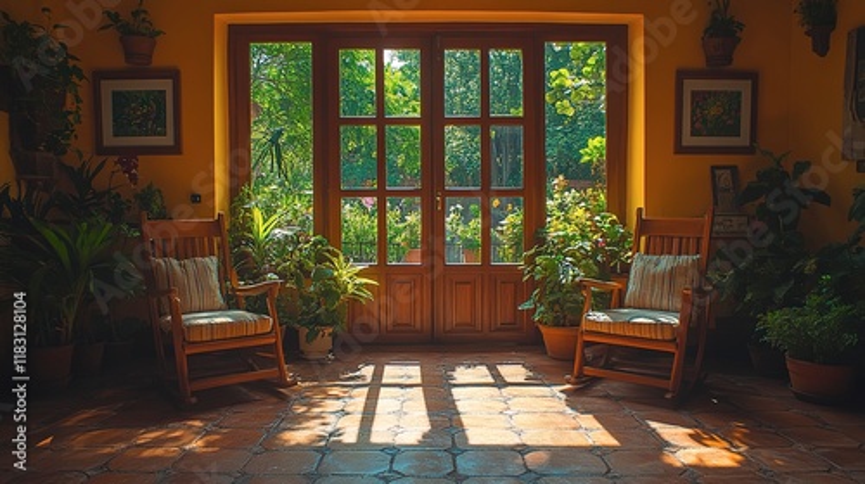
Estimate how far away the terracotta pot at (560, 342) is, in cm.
466.8
